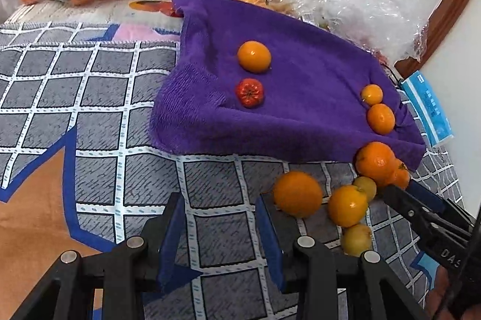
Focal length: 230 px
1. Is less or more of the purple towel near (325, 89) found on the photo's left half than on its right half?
Less
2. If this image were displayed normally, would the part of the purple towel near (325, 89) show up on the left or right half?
Right
